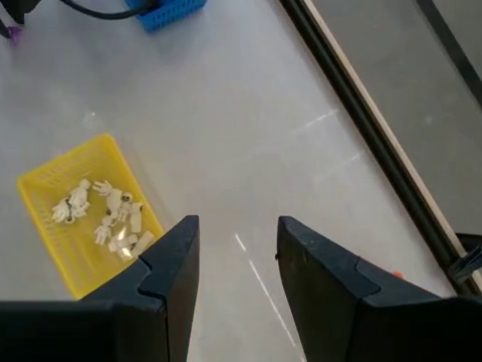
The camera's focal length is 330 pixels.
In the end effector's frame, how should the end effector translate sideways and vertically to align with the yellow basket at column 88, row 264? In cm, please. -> It's 15.8 cm left and 17.2 cm down in the gripper's frame.
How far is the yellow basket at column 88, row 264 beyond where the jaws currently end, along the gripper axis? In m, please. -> That'd be 0.229 m.
